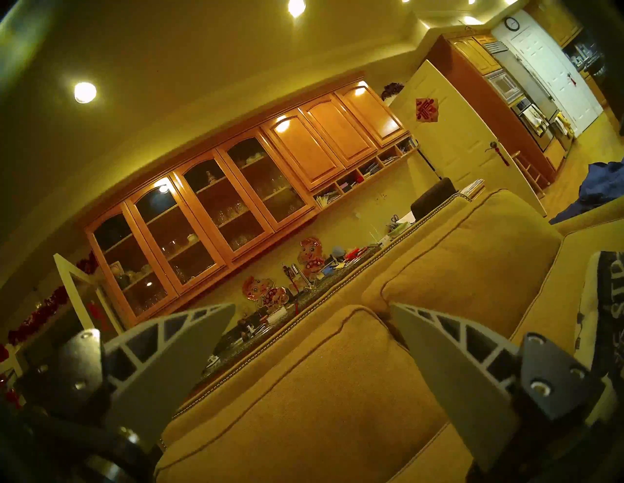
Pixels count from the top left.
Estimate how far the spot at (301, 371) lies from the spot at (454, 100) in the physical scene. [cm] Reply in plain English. The spot at (454, 100) and the spot at (301, 371) sit about 278.4 cm from each other.
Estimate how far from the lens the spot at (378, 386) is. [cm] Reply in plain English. The estimated depth of the spot at (378, 386) from the camera is 42.9 cm.
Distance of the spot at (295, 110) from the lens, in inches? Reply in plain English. The spot at (295, 110) sits 85.8 in from the camera.
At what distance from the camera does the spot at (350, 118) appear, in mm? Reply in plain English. The spot at (350, 118) lies at roughly 2281 mm from the camera.
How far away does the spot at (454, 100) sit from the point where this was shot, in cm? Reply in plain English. The z-distance from the camera to the spot at (454, 100) is 213.1 cm.
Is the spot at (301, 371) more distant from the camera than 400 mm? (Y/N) Y.
